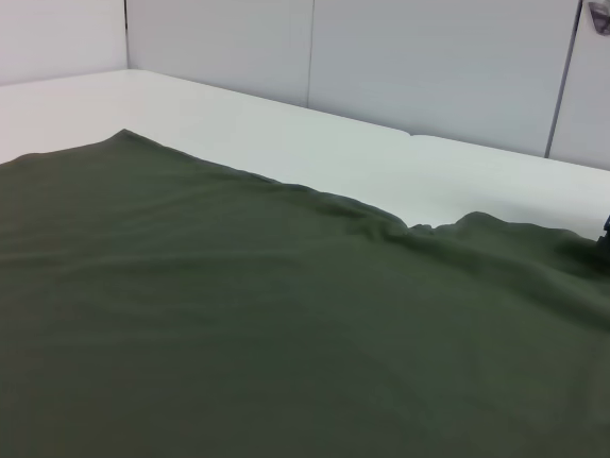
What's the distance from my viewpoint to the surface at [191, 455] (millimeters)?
317 millimeters.
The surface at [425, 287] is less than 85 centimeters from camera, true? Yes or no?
Yes.
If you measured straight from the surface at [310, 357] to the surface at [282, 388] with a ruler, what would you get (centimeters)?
3.6 centimeters.
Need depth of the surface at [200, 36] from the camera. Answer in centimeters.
109.9 centimeters.
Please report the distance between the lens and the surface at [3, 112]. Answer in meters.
0.868 meters.
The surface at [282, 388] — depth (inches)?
14.5 inches.
